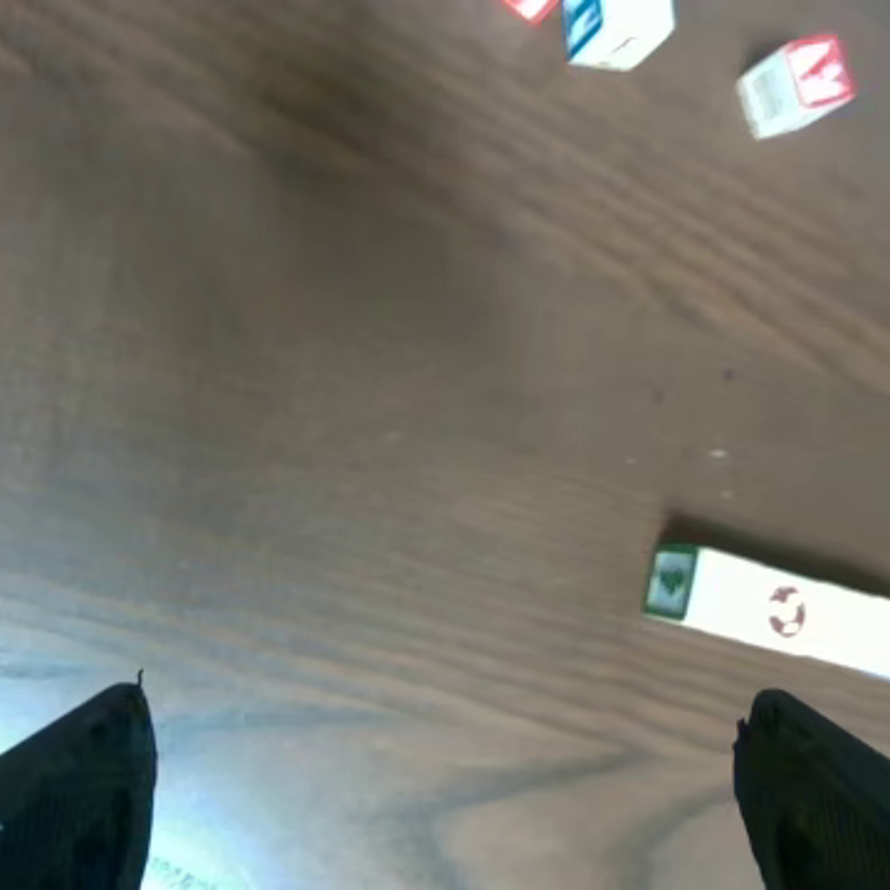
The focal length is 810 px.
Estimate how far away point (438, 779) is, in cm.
29.0
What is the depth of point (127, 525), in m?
0.259
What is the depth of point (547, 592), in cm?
31.1
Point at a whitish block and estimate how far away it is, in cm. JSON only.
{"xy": [775, 609], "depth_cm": 31.1}
